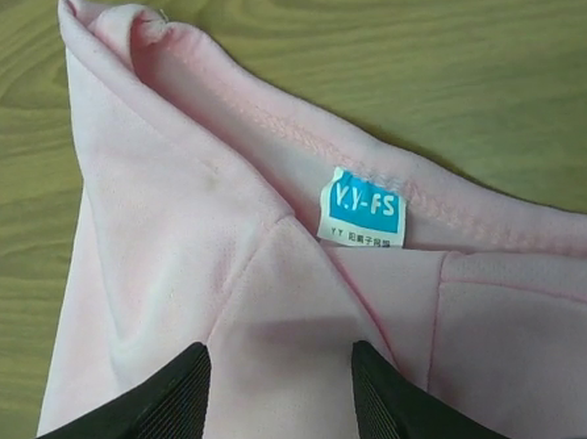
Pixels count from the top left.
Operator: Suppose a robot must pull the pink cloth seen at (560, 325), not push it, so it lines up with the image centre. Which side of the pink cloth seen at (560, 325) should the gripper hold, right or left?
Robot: left
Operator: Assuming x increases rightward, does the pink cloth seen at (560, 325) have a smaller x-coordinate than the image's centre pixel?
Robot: no
